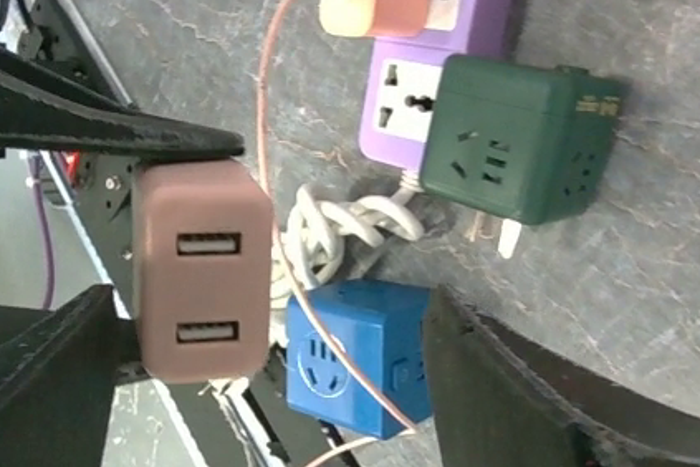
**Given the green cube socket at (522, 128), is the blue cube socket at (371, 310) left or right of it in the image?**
left

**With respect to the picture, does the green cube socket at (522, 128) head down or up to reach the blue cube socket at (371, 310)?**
down

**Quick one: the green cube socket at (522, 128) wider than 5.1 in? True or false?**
false

